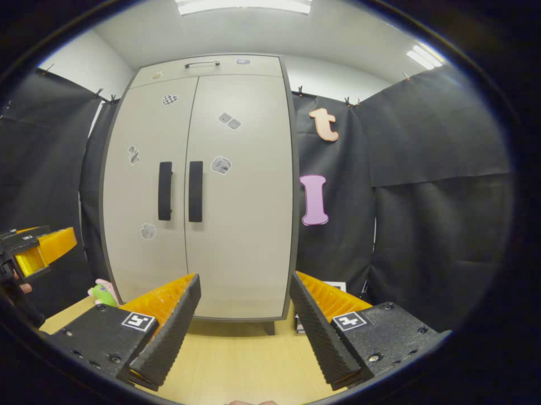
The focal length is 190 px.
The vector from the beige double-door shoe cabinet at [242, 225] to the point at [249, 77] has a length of 474 mm.
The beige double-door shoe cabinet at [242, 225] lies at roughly 402 mm from the camera.
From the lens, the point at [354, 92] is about 1065 mm away.
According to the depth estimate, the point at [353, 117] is 1050 mm from the camera.
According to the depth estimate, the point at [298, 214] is 420 mm from the camera.
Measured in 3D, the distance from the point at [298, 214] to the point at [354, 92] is 1358 mm.
